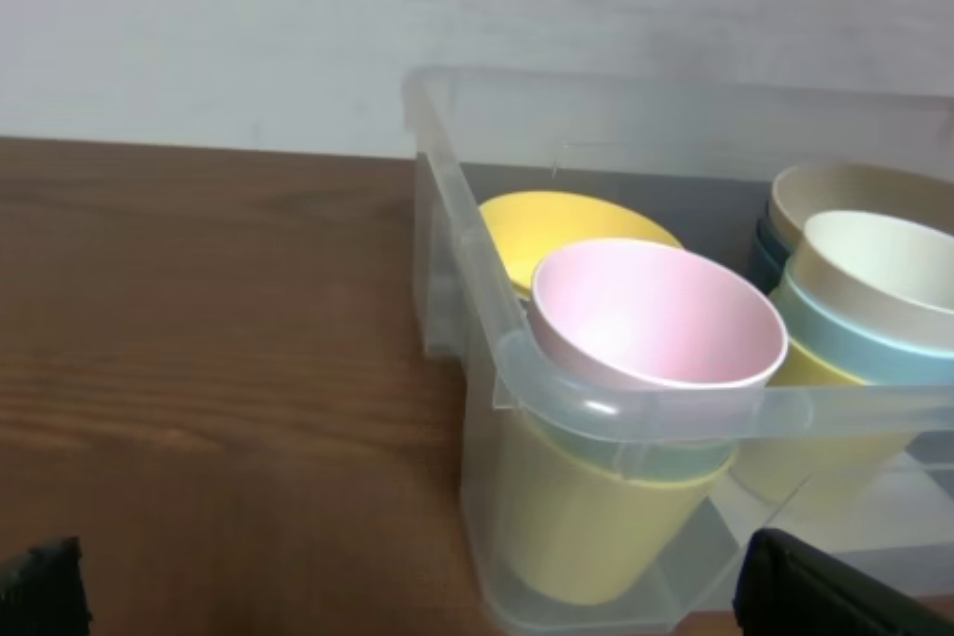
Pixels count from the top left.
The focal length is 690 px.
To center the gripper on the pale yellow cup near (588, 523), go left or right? right
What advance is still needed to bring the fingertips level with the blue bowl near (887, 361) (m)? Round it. 0.14
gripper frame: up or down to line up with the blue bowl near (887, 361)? down
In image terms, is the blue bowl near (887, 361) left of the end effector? no
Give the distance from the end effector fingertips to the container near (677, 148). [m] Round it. 0.39
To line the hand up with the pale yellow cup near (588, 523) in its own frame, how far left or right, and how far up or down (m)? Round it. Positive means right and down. 0.06, 0.08
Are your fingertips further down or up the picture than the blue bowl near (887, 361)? down
